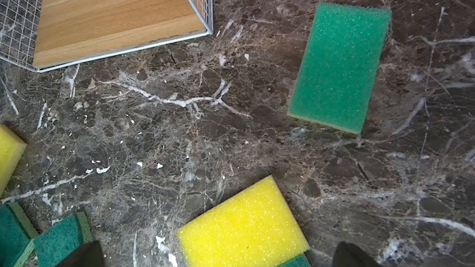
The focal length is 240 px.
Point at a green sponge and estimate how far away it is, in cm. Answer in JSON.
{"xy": [339, 68], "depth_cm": 23.6}
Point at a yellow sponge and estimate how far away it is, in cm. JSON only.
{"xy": [241, 238], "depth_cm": 23.2}
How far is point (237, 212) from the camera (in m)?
0.238
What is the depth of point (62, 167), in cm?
34.4
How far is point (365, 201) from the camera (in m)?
0.225
